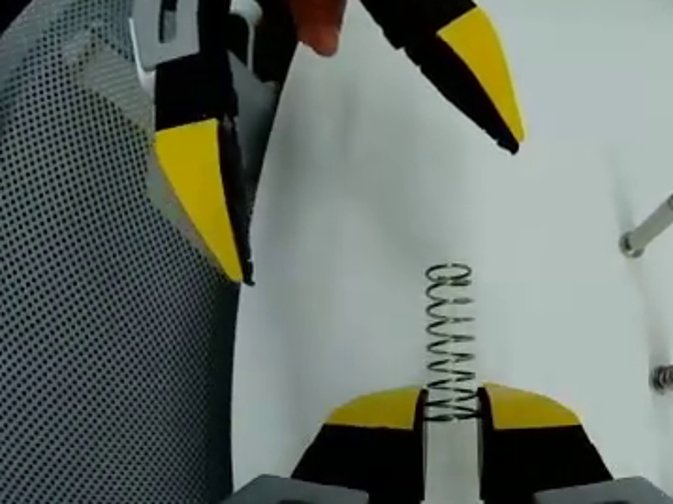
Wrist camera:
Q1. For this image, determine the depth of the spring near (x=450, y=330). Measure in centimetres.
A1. 19.1 centimeters.

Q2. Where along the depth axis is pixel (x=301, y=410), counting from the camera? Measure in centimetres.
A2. 19.1 centimeters.

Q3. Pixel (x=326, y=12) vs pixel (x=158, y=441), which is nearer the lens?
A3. Pixel (x=326, y=12).

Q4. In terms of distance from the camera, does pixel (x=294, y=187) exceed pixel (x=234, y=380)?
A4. Yes.

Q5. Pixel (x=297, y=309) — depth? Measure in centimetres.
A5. 21.2 centimeters.

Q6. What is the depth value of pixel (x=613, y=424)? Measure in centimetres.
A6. 15.3 centimeters.

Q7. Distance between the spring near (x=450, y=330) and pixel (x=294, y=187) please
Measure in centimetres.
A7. 12.3 centimeters.

